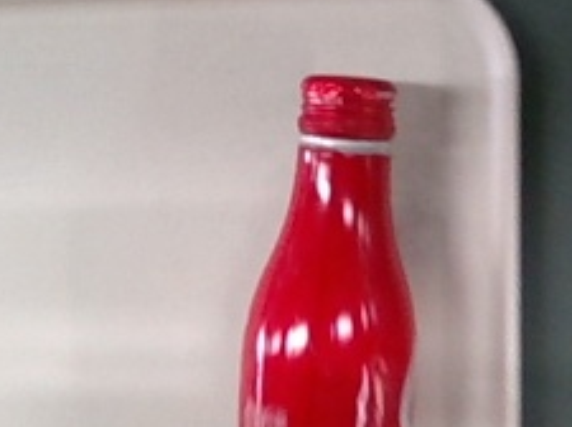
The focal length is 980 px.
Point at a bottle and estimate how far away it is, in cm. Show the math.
Location: (324, 400)
Edge pixels: (240, 390), (407, 401)
Apparent size = sqrt((407 - 240)^2 + (401 - 390)^2) = 167 px
True size: about 5.0 cm
Depth = focal length * true size / apparent size = 980 * 5.0 / 167 = 29.3 cm
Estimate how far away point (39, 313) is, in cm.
35.3
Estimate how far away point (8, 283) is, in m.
0.356
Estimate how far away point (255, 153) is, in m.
0.334
